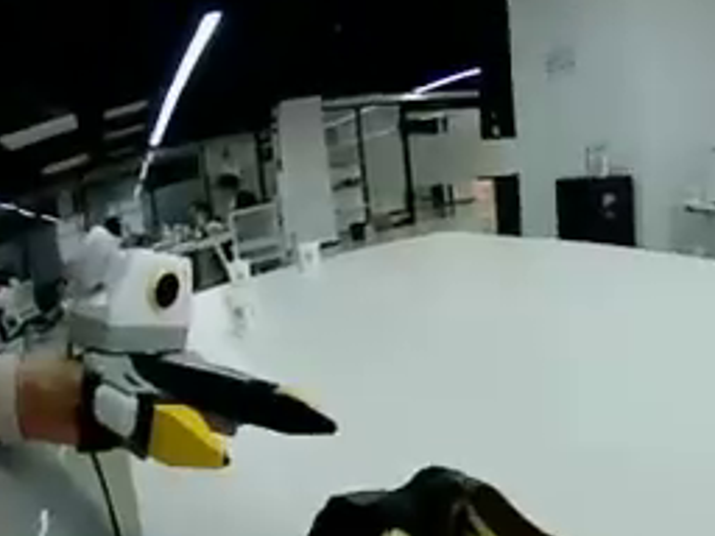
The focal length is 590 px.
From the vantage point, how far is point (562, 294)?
0.974 metres

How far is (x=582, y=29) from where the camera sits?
2839 mm

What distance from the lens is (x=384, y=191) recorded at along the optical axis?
6.183 m

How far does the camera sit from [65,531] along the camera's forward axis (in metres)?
0.379

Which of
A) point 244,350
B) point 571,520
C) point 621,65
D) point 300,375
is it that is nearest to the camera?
point 571,520

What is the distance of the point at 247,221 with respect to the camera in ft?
16.428

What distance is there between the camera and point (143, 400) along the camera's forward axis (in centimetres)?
28.9

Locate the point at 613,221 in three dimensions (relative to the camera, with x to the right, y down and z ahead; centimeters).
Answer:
(118.9, -25.9, 264.5)

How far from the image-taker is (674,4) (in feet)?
8.440

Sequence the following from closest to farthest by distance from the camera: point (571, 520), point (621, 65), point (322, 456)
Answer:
point (571, 520) → point (322, 456) → point (621, 65)

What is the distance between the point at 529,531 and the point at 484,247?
1433 mm

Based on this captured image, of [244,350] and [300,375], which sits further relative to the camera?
[244,350]

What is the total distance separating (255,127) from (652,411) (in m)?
6.681

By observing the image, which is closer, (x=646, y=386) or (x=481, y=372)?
(x=646, y=386)

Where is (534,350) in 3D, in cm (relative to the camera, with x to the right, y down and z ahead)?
(22.1, 10.2, 70.9)

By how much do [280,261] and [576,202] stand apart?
109.41 inches

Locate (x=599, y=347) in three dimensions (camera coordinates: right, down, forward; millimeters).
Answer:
(296, 93, 679)

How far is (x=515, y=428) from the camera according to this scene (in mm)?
507

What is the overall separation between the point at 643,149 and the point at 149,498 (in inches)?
105.95

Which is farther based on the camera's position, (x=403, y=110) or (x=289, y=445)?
(x=403, y=110)

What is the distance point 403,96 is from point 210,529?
19.896ft

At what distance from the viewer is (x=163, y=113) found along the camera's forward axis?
628.1 cm

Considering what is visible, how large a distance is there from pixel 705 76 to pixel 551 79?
32.85 inches
